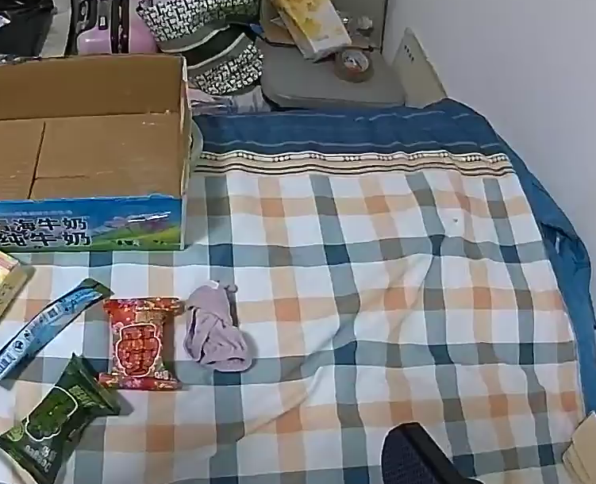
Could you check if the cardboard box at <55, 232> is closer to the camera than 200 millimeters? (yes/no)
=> no
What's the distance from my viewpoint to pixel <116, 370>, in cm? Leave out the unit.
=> 43.8
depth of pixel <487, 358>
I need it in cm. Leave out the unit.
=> 57.3
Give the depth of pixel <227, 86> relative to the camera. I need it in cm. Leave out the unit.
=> 121.2
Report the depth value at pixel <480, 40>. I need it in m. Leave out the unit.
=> 0.934
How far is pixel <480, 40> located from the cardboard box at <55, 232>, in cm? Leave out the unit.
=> 90.6
